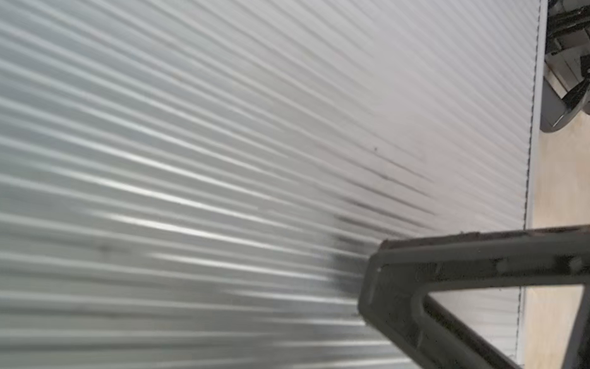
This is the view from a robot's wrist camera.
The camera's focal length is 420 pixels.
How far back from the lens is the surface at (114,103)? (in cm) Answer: Around 8.1 cm
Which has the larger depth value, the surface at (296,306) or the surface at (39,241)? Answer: The surface at (296,306)
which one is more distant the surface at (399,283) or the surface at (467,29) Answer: The surface at (467,29)
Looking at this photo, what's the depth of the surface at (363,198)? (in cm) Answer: Around 11.6 cm
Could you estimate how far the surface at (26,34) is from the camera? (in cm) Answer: Around 7.4 cm
